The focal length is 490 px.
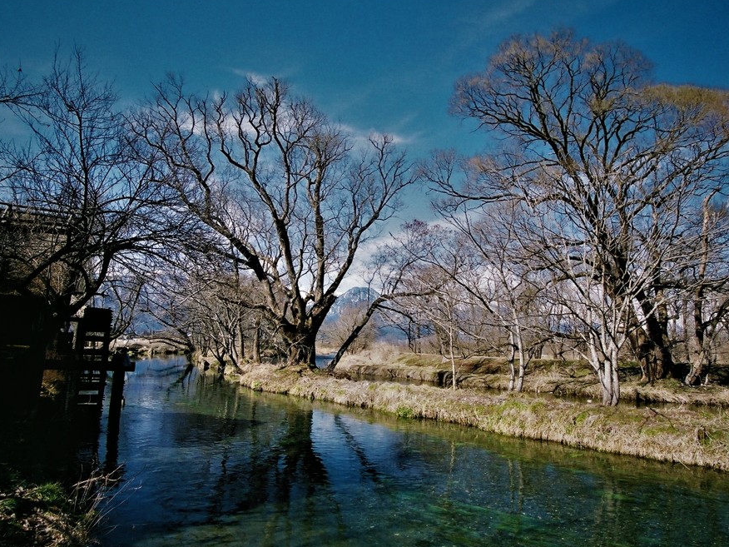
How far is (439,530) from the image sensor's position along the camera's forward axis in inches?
283

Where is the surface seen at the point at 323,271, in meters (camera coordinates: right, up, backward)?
(-2.13, 0.12, -26.15)

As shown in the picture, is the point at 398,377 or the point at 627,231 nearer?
the point at 627,231

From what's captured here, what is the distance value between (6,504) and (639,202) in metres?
16.9

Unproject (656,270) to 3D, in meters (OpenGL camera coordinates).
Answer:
(9.05, 0.10, -14.91)

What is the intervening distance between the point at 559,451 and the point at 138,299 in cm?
1101

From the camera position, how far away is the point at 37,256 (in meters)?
9.63

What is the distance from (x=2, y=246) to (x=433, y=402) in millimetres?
12974

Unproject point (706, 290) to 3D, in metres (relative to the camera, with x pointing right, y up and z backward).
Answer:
(14.23, -0.73, -19.85)

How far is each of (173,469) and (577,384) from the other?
20706mm

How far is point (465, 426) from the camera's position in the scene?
1570 centimetres

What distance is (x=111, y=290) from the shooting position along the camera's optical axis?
16.5m

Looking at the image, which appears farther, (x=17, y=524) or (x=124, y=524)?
(x=124, y=524)

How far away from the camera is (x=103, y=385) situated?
16714 mm

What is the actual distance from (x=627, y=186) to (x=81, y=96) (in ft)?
48.2

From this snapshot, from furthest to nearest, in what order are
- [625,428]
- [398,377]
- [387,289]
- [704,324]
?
1. [398,377]
2. [387,289]
3. [704,324]
4. [625,428]

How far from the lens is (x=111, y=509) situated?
715cm

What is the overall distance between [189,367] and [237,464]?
1367 inches

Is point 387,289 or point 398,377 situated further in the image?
point 398,377

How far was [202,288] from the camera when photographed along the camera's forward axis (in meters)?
12.4

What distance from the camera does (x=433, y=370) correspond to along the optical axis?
34.5 m

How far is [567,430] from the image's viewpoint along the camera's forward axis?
515 inches

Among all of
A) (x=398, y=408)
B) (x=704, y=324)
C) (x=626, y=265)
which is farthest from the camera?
(x=704, y=324)
